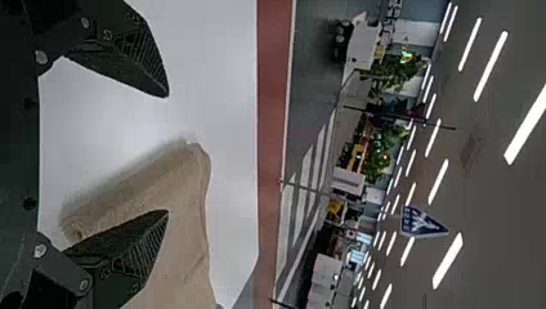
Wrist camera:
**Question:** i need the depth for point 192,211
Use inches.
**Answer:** about 15.8 in

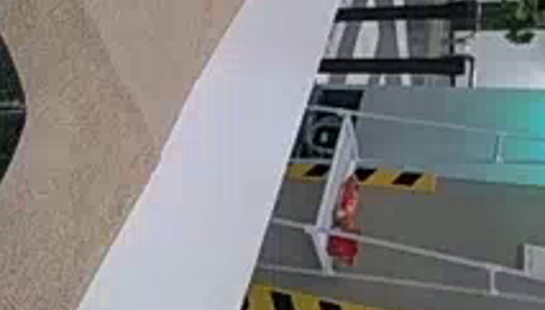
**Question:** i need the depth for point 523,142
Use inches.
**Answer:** about 91.9 in

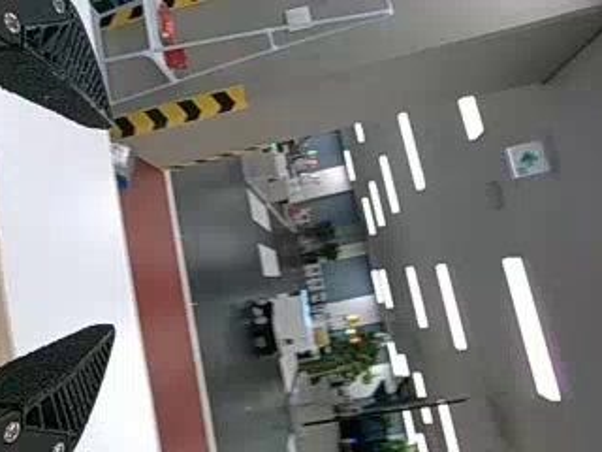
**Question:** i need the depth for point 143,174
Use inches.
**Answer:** about 109.0 in

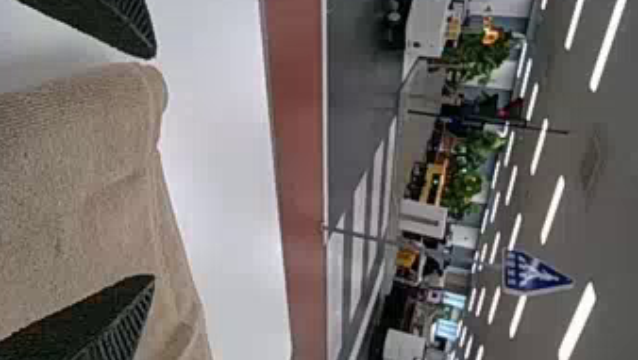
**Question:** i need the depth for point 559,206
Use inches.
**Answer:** about 241.6 in

